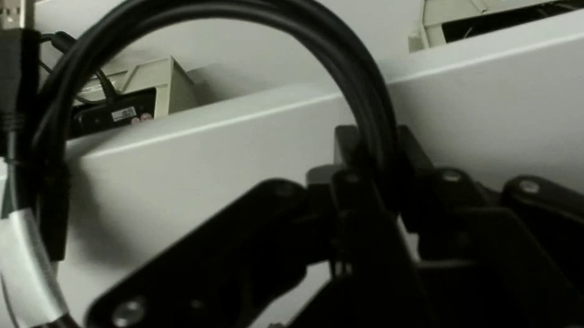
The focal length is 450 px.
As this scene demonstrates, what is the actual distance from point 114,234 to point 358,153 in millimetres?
120

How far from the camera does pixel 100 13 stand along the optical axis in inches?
18.33

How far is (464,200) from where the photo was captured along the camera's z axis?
4.50 inches

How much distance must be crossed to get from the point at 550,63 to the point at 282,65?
14.40 inches

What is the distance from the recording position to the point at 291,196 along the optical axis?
0.389ft

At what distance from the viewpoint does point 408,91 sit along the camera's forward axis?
161 millimetres

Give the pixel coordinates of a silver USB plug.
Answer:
[17,14]

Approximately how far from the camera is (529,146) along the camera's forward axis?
0.175m

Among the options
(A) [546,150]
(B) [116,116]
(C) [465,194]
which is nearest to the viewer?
(C) [465,194]

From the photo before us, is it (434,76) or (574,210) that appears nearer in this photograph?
(574,210)

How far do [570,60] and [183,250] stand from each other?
14.1 cm

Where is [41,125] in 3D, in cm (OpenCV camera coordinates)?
(-8.6, -1.3, 15.7)

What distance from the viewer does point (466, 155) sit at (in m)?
0.178

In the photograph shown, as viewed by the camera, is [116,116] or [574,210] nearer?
[574,210]

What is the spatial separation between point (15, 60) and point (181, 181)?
2.80 inches

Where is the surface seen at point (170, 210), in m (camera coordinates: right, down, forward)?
(-0.051, 0.019, 0.194)

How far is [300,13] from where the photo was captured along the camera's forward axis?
0.448 ft

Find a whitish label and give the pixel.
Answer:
[26,268]

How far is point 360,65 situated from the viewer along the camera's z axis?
0.139 meters

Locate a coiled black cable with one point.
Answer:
(371, 101)
